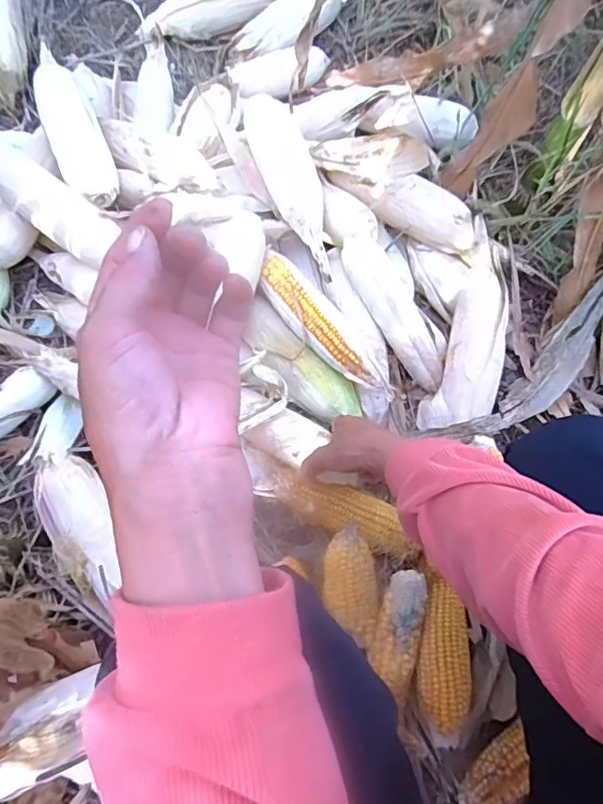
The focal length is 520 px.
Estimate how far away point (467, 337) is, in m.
0.632
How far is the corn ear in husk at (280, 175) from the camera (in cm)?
66.4
